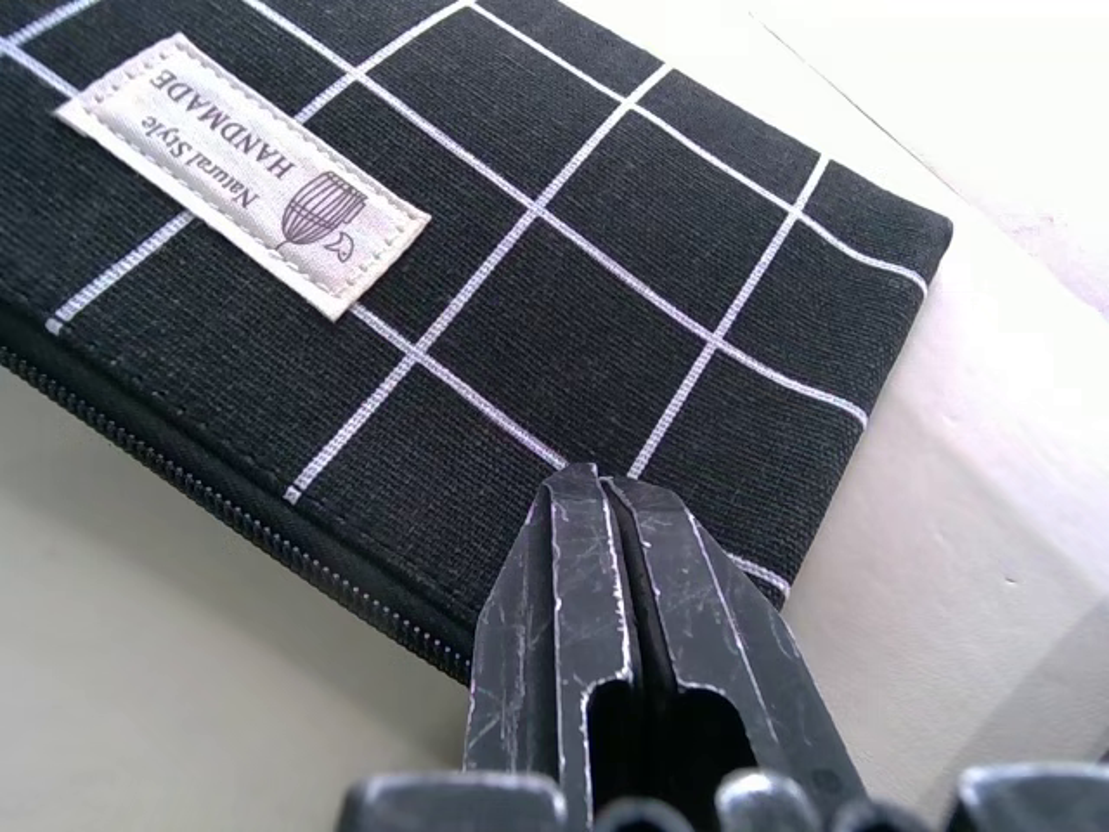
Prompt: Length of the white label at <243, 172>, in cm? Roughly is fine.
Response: About 6 cm.

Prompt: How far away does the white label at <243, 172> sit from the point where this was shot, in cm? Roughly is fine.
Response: Somewhere near 11 cm.

